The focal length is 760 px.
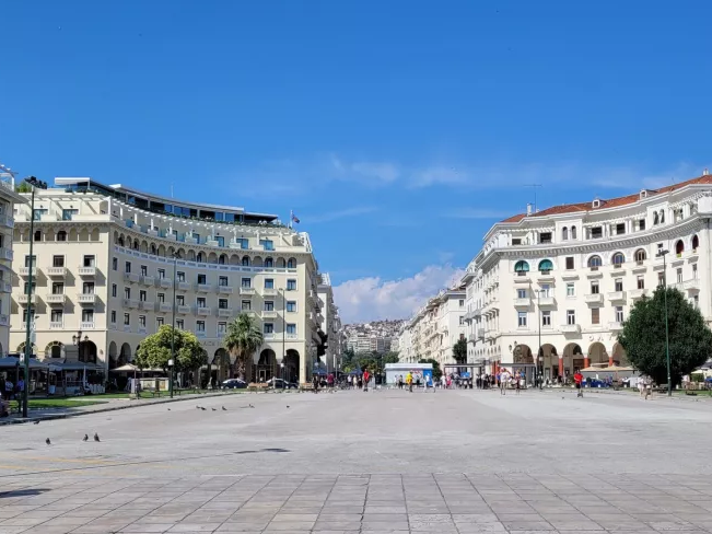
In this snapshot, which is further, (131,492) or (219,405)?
(219,405)

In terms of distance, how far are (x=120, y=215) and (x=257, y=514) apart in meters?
76.7

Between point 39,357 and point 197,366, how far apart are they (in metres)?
16.2

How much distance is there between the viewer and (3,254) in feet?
191

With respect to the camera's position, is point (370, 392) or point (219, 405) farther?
point (370, 392)

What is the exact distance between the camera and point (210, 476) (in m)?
12.1

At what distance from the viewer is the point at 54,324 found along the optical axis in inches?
3026

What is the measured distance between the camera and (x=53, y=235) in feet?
259

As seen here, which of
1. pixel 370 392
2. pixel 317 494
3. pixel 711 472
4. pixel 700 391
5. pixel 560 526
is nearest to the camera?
pixel 560 526

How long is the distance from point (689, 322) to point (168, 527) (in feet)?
202

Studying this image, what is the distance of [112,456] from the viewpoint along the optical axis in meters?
15.4

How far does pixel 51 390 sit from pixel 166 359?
1482cm

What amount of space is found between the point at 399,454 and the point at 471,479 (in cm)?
397

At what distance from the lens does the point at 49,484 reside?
11.4 meters

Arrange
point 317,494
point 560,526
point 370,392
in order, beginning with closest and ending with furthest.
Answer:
1. point 560,526
2. point 317,494
3. point 370,392

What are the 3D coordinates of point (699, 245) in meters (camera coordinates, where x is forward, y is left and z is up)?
(71.71, -32.78, 2.02)

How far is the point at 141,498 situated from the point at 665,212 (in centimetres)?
7746

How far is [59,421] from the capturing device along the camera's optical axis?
2898cm

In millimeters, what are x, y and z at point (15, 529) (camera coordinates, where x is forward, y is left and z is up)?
(7985, 3555, -2745)

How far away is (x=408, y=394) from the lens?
207 feet

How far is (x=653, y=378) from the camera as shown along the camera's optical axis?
64.2m

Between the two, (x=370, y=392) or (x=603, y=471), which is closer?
(x=603, y=471)

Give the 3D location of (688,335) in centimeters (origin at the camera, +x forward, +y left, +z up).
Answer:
(6125, -2726, -561)
